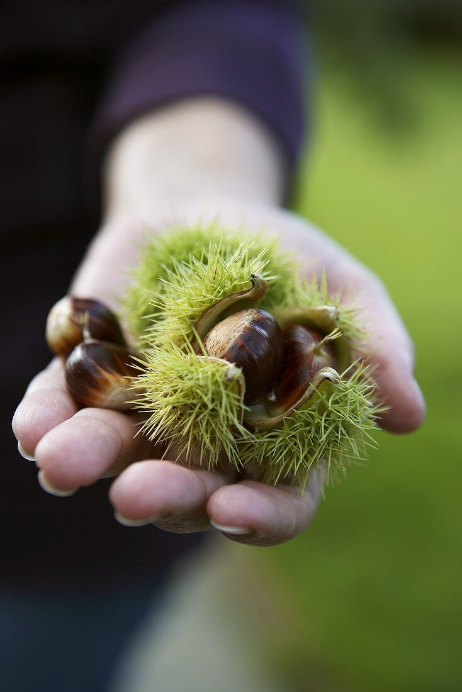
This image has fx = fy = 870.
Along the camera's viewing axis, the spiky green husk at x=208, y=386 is 8 inches out.
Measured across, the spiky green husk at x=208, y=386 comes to 3 inches.
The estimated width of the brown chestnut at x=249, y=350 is 1 inch.
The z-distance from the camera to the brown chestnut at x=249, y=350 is 8 inches.
